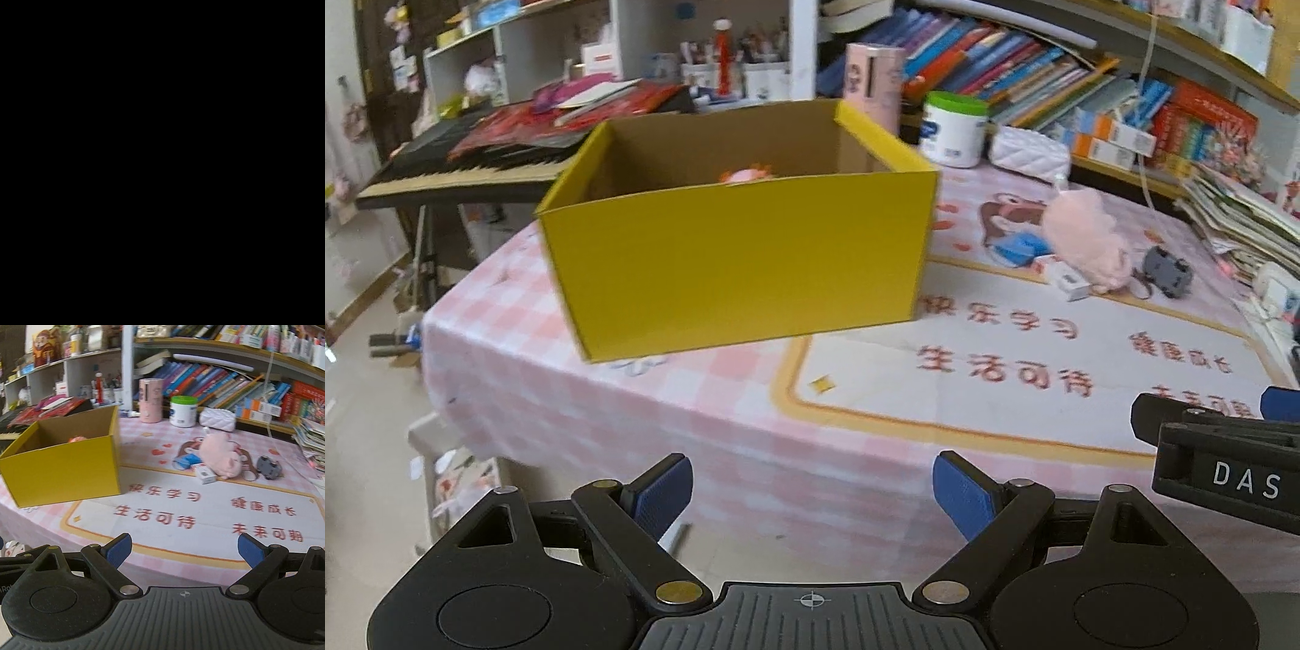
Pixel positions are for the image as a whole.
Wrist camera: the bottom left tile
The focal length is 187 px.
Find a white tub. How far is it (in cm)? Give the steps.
Pixel: (183, 411)
Opposite edges: (169, 410), (197, 413)
Apparent span = sqrt((197 - 169)**2 + (413 - 410)**2) = 28 px
Actual span ~ 9.5 cm
Distance = focal length * actual span / apparent span = 187 * 9.5 / 28 = 63.4 cm
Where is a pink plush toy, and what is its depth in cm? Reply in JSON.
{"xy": [222, 455], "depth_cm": 37.6}
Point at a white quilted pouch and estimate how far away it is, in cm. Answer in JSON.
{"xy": [217, 418], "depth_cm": 59.6}
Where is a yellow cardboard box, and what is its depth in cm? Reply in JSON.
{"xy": [63, 469], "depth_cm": 26.5}
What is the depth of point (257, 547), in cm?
10.1
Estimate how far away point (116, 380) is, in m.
0.81
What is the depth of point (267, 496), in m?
0.36
